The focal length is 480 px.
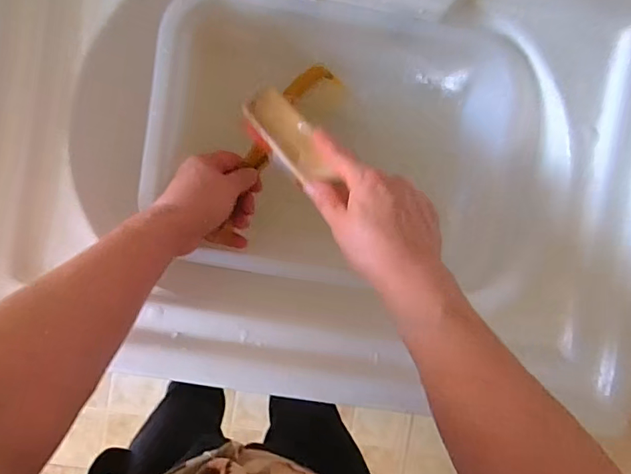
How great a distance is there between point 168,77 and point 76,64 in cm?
7.3

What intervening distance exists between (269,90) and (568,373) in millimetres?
376

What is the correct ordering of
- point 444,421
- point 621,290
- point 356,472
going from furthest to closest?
point 356,472 → point 621,290 → point 444,421

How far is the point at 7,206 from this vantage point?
0.364 m

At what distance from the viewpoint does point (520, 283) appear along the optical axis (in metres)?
0.462

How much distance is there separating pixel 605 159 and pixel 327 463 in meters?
0.471

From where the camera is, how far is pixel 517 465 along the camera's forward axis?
26.8 centimetres

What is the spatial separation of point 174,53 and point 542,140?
34.5 cm

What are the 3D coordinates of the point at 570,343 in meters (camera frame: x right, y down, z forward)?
(0.234, 0.097, 0.447)

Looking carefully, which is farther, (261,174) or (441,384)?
(261,174)

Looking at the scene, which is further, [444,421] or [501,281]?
[501,281]

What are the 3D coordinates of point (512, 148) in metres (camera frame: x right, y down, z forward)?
(0.185, -0.084, 0.454)

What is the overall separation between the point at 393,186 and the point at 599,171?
0.217 metres

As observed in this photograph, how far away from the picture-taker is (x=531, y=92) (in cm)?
44.4

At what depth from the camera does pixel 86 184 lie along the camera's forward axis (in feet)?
1.283

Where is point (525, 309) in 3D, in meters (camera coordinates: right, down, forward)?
(0.199, 0.069, 0.459)

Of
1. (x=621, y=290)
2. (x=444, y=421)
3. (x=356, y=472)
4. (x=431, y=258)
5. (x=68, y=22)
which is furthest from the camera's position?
(x=356, y=472)

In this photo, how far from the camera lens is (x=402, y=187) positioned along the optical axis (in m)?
0.367

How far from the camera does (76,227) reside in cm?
38.8

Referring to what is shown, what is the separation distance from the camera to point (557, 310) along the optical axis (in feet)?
1.484

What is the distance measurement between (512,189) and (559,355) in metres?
0.159

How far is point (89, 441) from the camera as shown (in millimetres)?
1059
